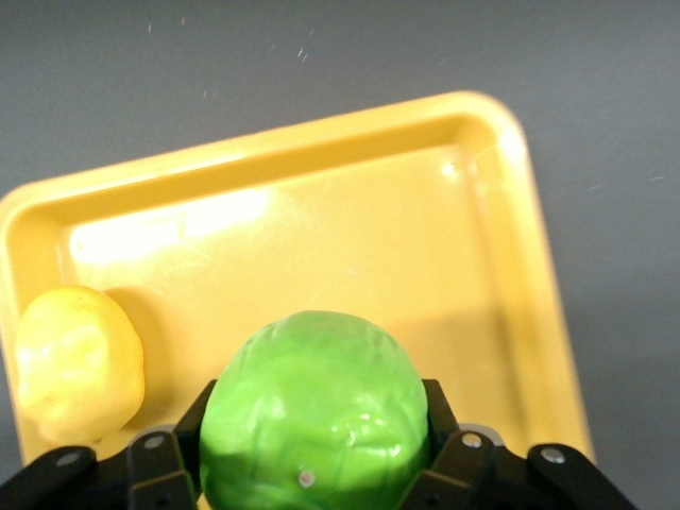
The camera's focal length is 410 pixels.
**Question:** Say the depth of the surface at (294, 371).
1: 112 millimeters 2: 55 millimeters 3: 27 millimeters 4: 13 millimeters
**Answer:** 1

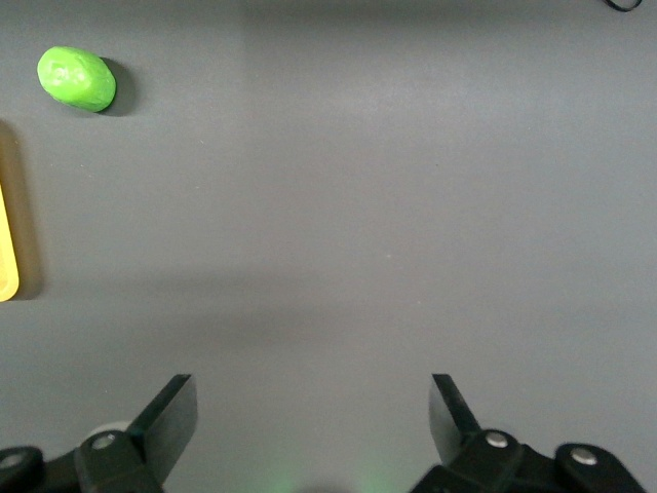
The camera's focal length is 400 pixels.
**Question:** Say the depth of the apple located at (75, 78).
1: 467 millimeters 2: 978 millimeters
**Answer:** 1

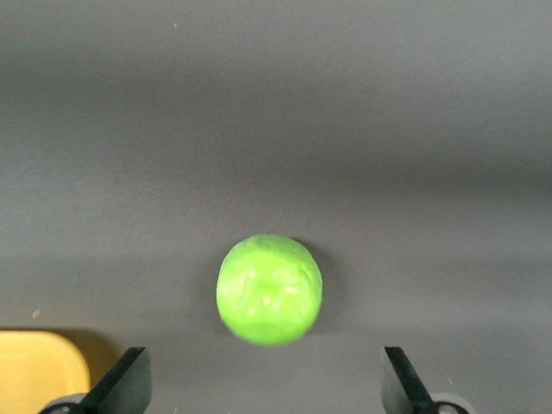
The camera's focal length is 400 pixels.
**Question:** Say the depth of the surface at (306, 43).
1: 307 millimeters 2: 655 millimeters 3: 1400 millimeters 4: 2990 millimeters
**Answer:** 1

